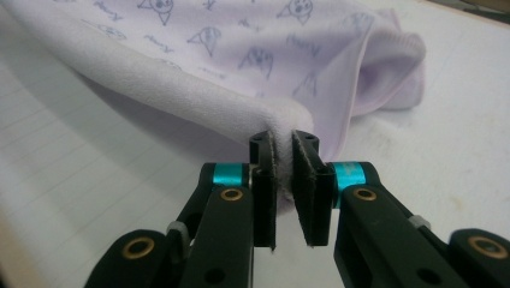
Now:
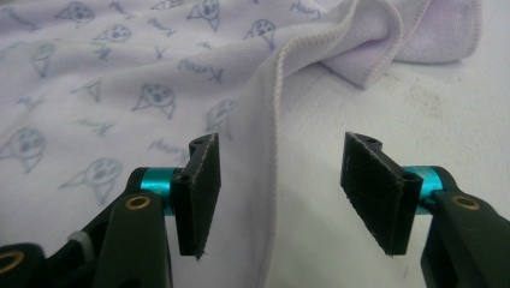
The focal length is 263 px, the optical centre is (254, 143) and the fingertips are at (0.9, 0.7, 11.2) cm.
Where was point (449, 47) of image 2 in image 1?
[400, 97]
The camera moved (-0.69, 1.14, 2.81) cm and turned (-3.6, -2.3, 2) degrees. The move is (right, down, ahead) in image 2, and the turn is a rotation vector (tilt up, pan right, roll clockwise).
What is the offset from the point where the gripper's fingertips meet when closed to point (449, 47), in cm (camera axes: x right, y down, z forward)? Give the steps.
Match in image 1: (400, 97)
Lens distortion: small
Without the rotation = (400, 97) rotated by (3.6, 2.3, -2) degrees = (414, 73)
Disparity in x = 414 − 449 = -35 px
Pixels from centre = 414 − 254 = 160 px
Depth = (focal length × move right − pixels from centre × move ahead) ÷ disparity = (263 × (-0.69) − 160 × 2.81) ÷ (-35) = (-181.47 − 449.6) ÷ (-35) = -631.07 ÷ (-35) = 18.0 cm
Right of the camera ≈ 13.5 cm
Down from the camera ≈ -6.7 cm
Offset = (right, down, depth) − fingertips = (13.5, -6.7, 18.0) − (0.9, 0.7, 11.2) = (12.6, -7.4, 6.8) cm
Between the fingers? no
